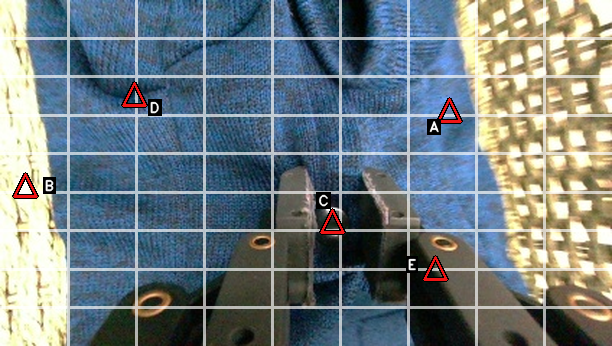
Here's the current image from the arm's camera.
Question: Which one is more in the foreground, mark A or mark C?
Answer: mark C

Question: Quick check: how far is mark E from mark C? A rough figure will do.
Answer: 4cm

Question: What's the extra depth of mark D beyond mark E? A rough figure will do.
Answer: 4cm

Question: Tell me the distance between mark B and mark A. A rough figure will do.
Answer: 19cm

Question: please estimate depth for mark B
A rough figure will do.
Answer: 12cm

